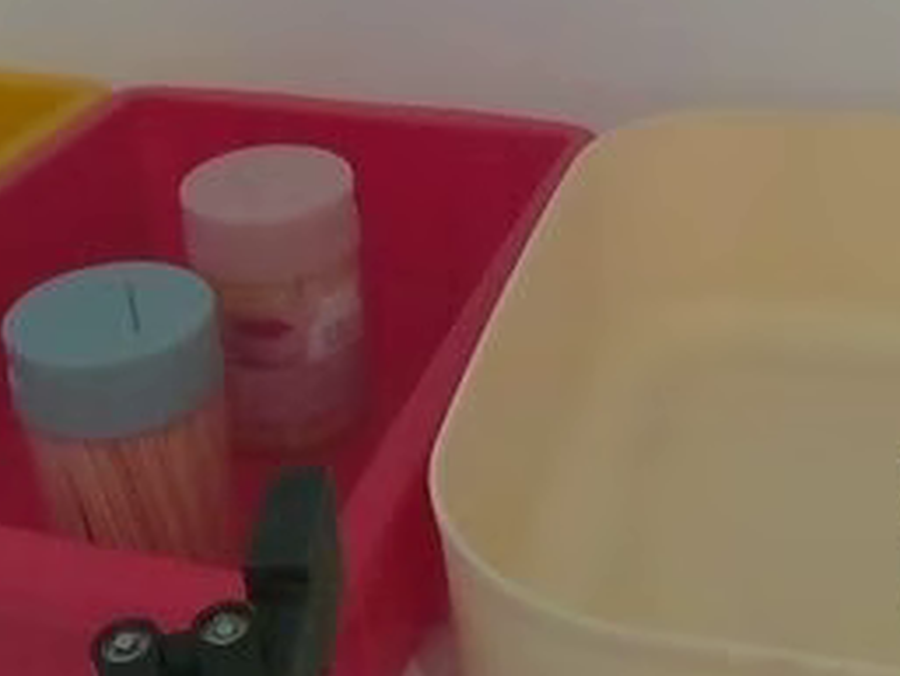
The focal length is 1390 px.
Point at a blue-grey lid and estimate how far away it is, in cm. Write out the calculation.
Location: (113, 345)
Edges: (11, 365), (216, 336)
Size in the image = √((216 - 11)² + (365 - 336)²) = 207 px
Real size ≈ 4.6 cm
Distance = focal length × real size / size in the image = 1390 × 4.6 / 207 = 30.9 cm
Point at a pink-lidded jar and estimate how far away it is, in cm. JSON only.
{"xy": [267, 211], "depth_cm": 38.4}
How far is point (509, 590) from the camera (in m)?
0.250
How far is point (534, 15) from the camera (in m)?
0.536
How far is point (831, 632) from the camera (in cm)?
35.9
